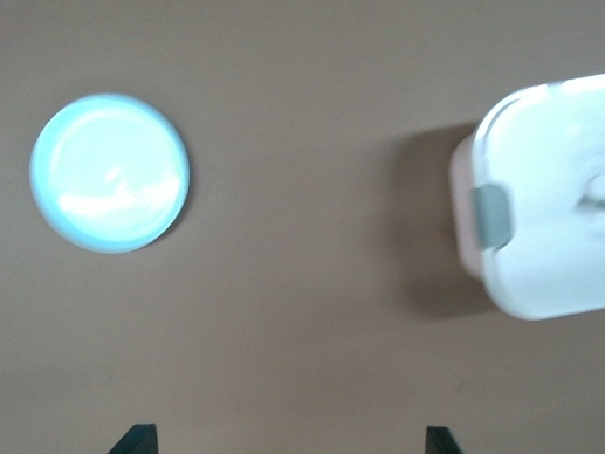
**Does the light blue plate fit in 3 inches of space side to side? (yes/no)**
No

**Find the depth of the light blue plate. In inches, please. No need to be exact. Tell me briefly.**
The light blue plate has a depth from the camera of 22 inches.

